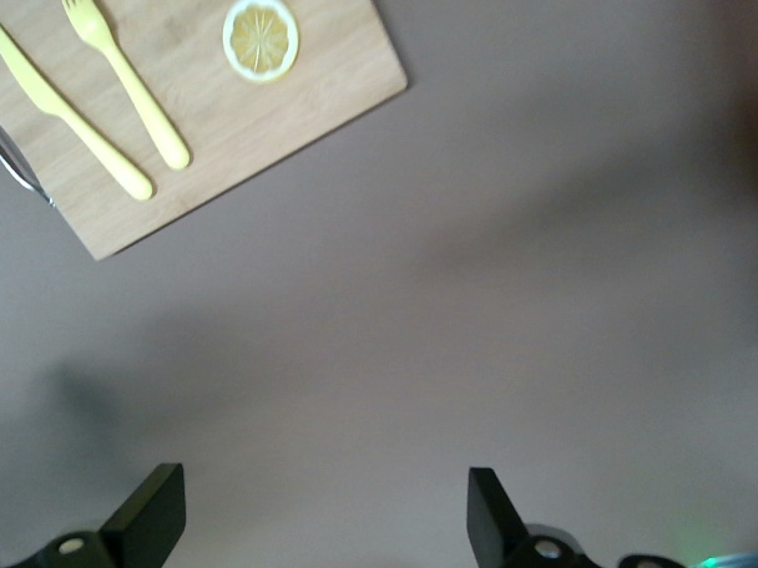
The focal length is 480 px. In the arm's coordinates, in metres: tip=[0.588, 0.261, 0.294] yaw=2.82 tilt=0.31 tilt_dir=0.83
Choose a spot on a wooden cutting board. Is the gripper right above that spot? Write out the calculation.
Wooden cutting board: at (238, 125)
Going straight down, the gripper lands at: (389, 240)
Error right in the image ≈ -0.125 m
Error up in the image ≈ 0.100 m
Image right, in the arm's axes = (cos(yaw), sin(yaw)) = (cos(2.82), sin(2.82)) = (-0.949, 0.316)
Image up, in the arm's axes = (-sin(yaw), cos(yaw)) = (-0.316, -0.949)
Move = error right · image right + error up · image up = -0.125 · (-0.949, 0.316) + 0.100 · (-0.316, -0.949) = (0.087, -0.134) m
Target = tip + move = (0.588, 0.261) + (0.087, -0.134) = (0.675, 0.127) m
Distance to move = √(0.087² + (-0.134)²) = 0.160 m
Lined up (within 0.02 m)? 0.160 ≥ 0.02, so no
